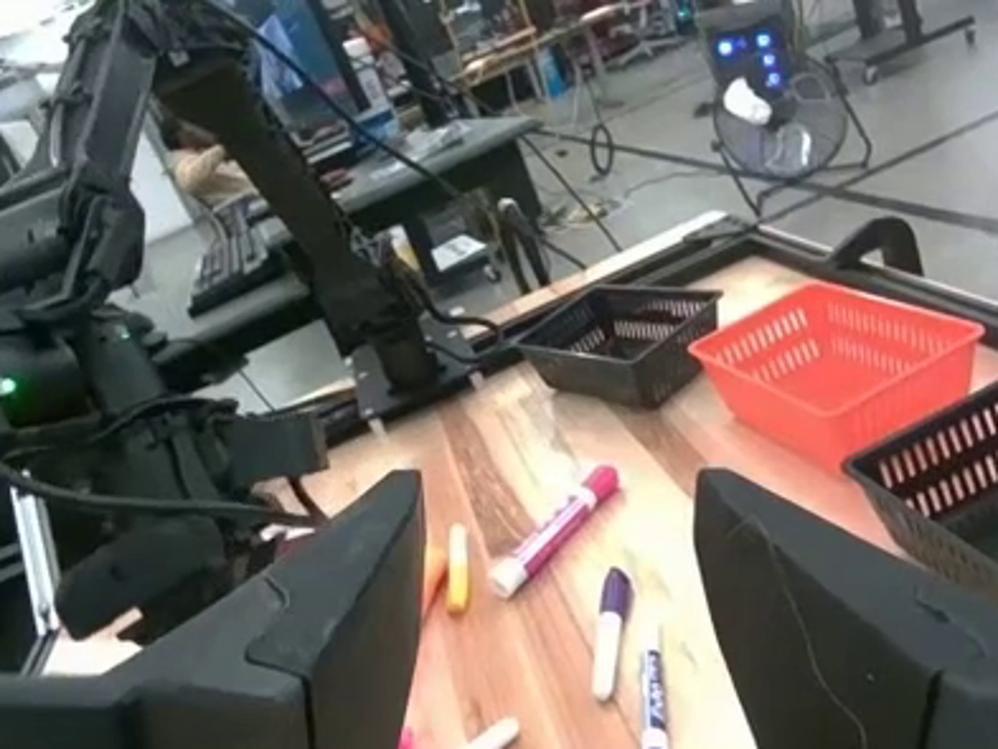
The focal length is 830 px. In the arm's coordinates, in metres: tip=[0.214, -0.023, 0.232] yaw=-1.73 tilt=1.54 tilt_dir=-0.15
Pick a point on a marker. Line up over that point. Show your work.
Marker: at (524, 562)
Where the gripper would land: below the image
Error right in the image ≈ -0.067 m
Error up in the image ≈ 0.328 m
Image right, in the arm's axes = (cos(yaw), sin(yaw)) = (cos(-1.73), sin(-1.73)) = (-0.159, -0.987)
Image up, in the arm's axes = (-sin(yaw), cos(yaw)) = (0.987, -0.159)
Move = error right × image right + error up × image up = -0.067 × (-0.159, -0.987) + 0.328 × (0.987, -0.159) = (0.334, 0.014) m
Goal = tip + move = (0.214, -0.023) + (0.334, 0.014) = (0.548, -0.009) m
Length of the move = √(0.334² + 0.014²) = 0.334 m
Already lined up (within 0.02 m)? 0.334 ≥ 0.02, so no
